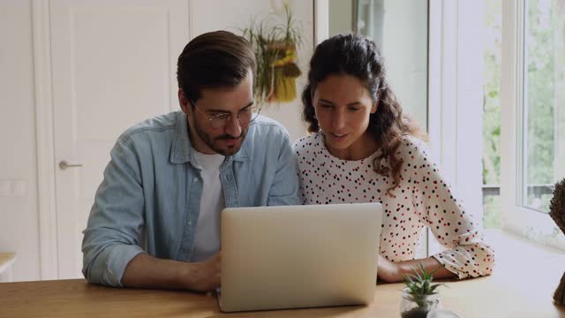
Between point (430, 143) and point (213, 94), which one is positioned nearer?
point (213, 94)

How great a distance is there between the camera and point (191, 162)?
71.7 inches

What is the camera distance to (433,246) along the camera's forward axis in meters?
3.24

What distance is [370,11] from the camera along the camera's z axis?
342 cm

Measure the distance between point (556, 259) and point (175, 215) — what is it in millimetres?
1197

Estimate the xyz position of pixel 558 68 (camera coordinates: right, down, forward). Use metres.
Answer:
(0.97, -0.32, 2.39)

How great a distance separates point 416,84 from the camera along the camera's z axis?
3.32 m

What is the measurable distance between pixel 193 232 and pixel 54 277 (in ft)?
7.78

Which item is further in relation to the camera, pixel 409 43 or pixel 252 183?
pixel 409 43

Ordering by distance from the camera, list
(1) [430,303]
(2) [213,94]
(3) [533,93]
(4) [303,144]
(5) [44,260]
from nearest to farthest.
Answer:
(1) [430,303] < (2) [213,94] < (4) [303,144] < (3) [533,93] < (5) [44,260]

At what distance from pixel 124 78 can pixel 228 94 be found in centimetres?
242

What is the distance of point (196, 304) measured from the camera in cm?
149

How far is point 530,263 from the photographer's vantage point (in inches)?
80.3

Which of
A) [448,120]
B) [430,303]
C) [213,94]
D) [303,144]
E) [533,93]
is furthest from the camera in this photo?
[448,120]

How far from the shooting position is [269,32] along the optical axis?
404cm

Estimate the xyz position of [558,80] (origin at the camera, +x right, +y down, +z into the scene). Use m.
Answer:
(0.97, -0.27, 2.39)

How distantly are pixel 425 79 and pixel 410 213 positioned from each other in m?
1.49

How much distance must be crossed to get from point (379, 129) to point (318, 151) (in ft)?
0.65

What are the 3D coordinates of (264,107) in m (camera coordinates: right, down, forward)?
(-0.11, -0.31, 4.04)

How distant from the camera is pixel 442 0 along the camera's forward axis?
3.21 meters

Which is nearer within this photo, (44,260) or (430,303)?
(430,303)

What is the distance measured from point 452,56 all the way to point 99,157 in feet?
6.77

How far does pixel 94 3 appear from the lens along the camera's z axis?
391cm
